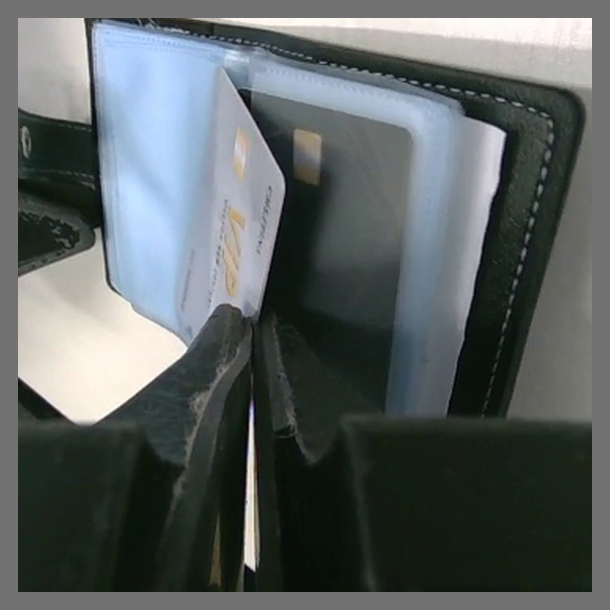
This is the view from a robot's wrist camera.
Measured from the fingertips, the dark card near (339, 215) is 1.5 inches away.
